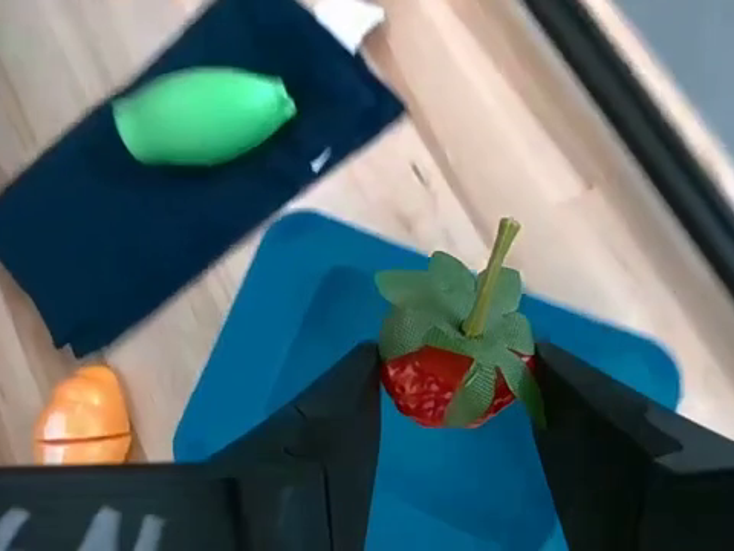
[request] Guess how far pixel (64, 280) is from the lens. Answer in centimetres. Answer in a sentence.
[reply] Its depth is about 29.9 centimetres.
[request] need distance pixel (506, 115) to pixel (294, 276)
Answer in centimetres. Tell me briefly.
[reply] Around 15.1 centimetres, point to point.
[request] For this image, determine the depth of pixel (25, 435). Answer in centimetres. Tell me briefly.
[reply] 30.1 centimetres, roughly.
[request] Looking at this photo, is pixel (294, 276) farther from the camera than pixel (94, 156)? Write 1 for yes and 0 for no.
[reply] 0
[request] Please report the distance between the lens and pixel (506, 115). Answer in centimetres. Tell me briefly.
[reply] 28.1 centimetres or so.
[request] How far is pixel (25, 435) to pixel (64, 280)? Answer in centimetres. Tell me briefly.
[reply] Close to 9.1 centimetres.
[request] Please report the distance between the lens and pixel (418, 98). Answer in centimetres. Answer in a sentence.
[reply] The depth is 29.2 centimetres.
